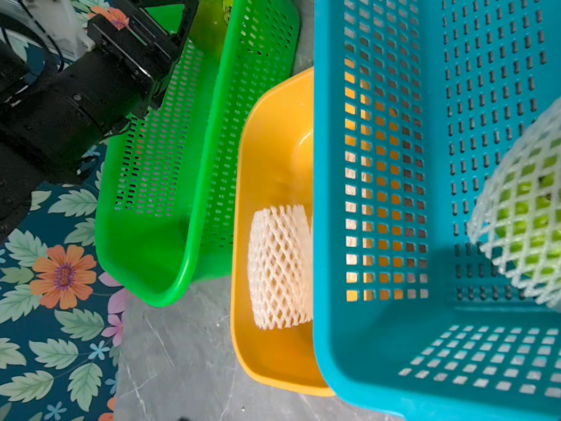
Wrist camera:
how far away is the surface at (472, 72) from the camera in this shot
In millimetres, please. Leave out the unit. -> 260
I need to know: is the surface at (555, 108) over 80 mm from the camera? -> yes
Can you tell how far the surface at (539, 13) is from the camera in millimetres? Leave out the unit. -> 230
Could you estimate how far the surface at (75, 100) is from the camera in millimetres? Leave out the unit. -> 364
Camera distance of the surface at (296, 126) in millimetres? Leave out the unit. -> 374
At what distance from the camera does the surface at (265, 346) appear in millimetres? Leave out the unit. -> 339
